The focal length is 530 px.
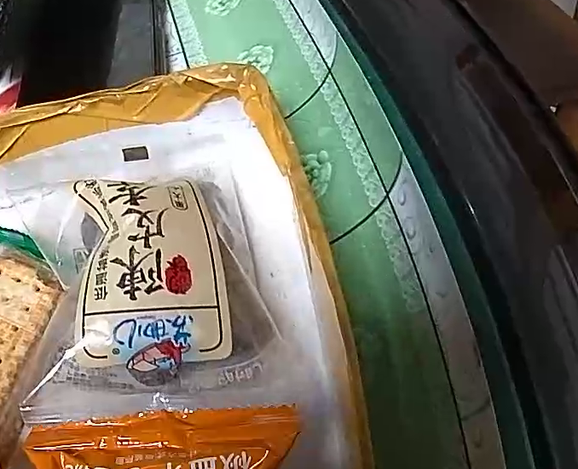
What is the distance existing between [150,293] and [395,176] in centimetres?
7.8

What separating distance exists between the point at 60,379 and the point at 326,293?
0.095 m

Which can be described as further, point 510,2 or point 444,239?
point 510,2

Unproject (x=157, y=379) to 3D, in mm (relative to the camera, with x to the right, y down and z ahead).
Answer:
(-36, 40, 139)

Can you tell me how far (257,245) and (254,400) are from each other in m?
0.053

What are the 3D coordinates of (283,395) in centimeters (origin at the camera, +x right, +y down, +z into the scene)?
(-0.1, 4.7, 15.1)

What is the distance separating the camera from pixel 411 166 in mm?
146

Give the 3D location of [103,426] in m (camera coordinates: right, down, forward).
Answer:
(-0.040, 0.042, 0.105)

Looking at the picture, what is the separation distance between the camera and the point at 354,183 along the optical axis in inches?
6.83

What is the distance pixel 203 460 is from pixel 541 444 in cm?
10.2

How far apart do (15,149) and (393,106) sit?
0.137 metres

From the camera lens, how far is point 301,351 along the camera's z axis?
15.7 cm

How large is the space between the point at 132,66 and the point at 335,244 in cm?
13.2

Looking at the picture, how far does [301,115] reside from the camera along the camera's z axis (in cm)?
20.0

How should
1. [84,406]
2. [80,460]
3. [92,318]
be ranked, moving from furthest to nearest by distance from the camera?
[84,406] → [92,318] → [80,460]

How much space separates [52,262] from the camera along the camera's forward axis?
0.546ft

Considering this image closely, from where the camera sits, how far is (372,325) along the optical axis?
6.07 inches

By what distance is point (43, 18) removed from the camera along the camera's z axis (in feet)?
0.860

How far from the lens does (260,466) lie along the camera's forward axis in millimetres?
103

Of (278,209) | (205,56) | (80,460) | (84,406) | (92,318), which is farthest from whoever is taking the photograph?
(205,56)

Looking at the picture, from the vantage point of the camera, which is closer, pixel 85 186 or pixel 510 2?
pixel 85 186

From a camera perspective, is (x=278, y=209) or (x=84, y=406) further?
(x=278, y=209)

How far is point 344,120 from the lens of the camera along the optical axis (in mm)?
180
